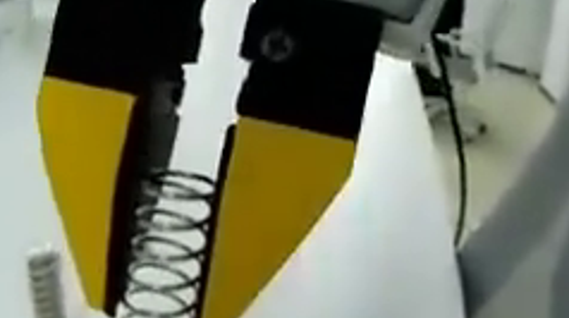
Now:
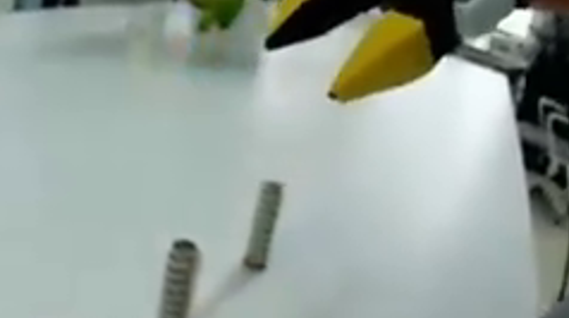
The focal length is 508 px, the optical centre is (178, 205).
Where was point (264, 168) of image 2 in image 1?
hidden
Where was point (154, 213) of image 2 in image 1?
[31, 213]
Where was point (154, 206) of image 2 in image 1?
[30, 205]
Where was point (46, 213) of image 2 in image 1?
out of view
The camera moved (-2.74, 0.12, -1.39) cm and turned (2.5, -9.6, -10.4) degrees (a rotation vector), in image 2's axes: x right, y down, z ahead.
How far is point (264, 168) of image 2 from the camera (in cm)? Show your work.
Match in image 1: hidden, so can't triangulate
Estimated depth ≈ 47.0 cm
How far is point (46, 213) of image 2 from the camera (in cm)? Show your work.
Match in image 1: out of view, so can't triangulate
Estimated depth ≈ 35.1 cm
